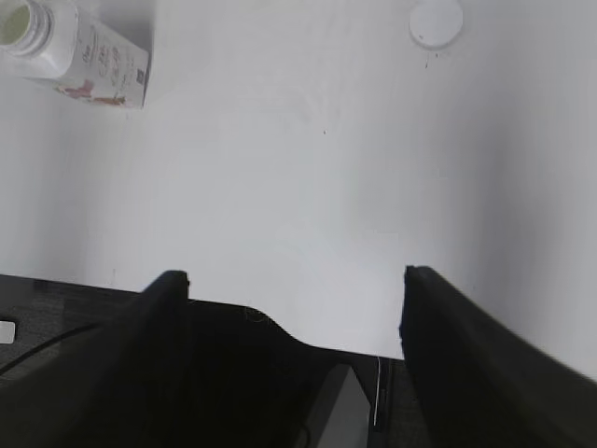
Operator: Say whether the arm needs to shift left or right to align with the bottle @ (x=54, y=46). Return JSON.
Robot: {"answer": "left"}
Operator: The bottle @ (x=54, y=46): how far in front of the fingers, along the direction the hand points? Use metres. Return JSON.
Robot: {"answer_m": 0.23}
